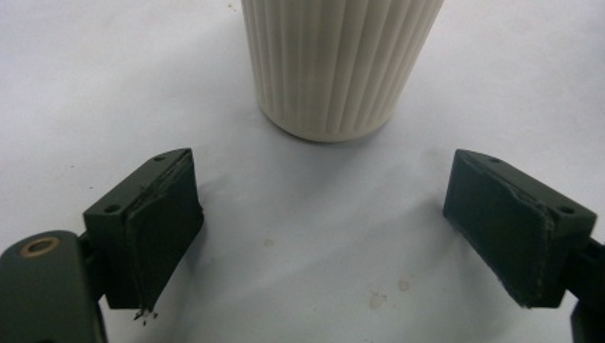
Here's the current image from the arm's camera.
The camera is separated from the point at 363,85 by 0.089 m.
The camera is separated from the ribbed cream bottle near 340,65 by 0.081 m.
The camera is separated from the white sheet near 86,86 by 0.124 m.
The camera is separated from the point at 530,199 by 0.065 m.
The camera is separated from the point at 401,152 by 0.114 m.
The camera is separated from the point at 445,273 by 0.096 m.
